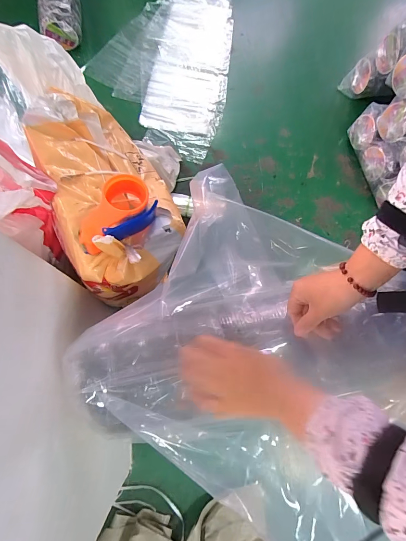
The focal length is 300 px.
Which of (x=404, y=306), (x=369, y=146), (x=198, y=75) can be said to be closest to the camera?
(x=404, y=306)

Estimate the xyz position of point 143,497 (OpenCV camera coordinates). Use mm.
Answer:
(-193, 733, 951)

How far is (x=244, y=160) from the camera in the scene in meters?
1.417

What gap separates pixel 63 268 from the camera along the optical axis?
3.222 feet

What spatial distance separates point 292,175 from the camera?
1362 millimetres

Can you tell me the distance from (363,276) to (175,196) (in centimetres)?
102.1

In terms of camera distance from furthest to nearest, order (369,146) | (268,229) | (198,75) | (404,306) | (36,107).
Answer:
(198,75), (369,146), (36,107), (268,229), (404,306)

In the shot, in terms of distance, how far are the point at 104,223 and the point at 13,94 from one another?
120.4cm

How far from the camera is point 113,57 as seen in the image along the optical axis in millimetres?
1615

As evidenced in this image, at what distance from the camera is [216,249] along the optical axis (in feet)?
1.647

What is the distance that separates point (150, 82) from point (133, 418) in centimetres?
168.6

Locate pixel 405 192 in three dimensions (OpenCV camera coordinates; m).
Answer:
(0.203, -0.078, 0.296)

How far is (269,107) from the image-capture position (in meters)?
1.548

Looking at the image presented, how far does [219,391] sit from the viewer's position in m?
0.333

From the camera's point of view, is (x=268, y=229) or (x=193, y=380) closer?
(x=193, y=380)

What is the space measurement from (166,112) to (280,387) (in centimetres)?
149.6

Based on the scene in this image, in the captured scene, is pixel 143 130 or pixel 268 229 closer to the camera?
pixel 268 229

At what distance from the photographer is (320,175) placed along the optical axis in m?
1.376

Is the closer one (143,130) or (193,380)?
(193,380)

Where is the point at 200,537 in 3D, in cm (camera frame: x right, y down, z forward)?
(-0.8, 80.1, 88.4)

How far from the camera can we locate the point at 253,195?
134.4 cm

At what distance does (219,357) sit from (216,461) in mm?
165

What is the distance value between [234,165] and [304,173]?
0.328 m
